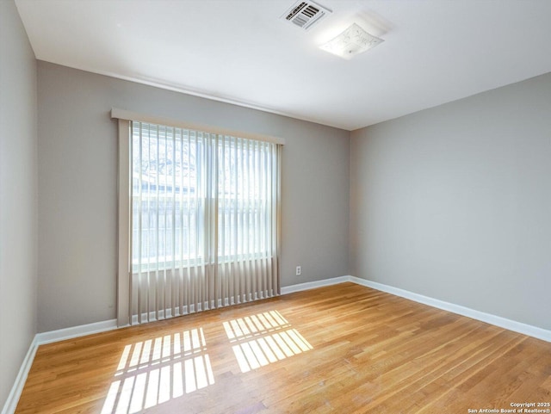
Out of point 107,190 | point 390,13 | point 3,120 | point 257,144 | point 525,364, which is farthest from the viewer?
point 257,144

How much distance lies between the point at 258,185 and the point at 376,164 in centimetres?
206

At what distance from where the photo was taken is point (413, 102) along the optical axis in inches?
140

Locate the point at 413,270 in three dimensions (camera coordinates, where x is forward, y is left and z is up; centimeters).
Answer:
(392, -200, -92)

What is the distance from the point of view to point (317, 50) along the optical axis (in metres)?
2.39

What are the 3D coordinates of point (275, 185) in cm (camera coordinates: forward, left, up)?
(396, 1, 32)

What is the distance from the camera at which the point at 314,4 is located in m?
1.85

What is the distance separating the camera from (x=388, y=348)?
2539 millimetres

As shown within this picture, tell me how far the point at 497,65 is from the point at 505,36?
1.78 feet

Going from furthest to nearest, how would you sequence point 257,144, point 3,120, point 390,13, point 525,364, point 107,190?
point 257,144
point 107,190
point 525,364
point 390,13
point 3,120

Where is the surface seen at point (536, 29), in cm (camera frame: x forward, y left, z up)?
(206, -199, 135)

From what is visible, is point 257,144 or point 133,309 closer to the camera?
point 133,309

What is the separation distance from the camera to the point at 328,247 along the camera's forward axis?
4625mm

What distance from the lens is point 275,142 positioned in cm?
391

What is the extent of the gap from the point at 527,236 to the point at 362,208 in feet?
7.15

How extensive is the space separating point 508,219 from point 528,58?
161 centimetres

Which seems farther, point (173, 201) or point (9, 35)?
point (173, 201)

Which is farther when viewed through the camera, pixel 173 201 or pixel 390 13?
pixel 173 201

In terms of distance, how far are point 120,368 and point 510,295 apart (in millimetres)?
3934

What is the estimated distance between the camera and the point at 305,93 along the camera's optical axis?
3.33m

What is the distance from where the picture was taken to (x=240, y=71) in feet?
9.14

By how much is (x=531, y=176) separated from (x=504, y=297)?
1.34m

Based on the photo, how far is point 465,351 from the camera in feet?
8.17
